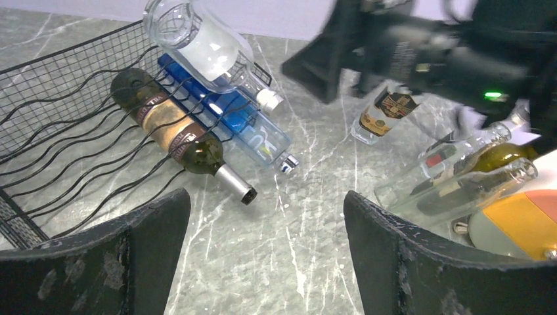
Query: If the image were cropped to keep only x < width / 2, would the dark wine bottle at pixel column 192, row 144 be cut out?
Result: no
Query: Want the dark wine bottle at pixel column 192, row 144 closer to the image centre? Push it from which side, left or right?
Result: left
